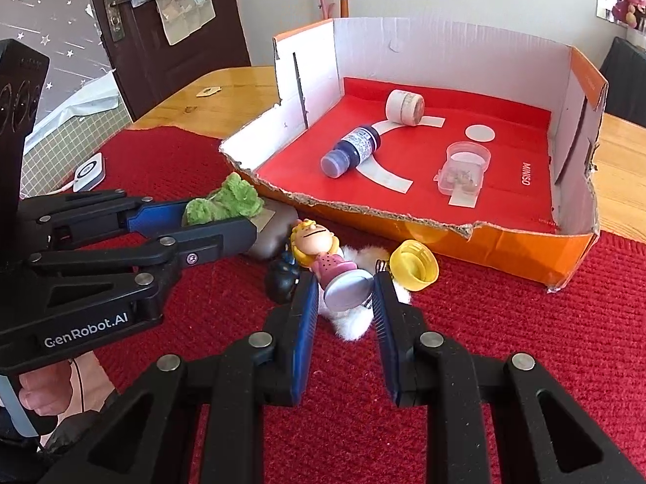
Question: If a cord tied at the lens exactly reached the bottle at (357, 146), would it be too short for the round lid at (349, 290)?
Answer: no

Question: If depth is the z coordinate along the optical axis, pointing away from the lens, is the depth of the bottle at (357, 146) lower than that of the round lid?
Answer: no

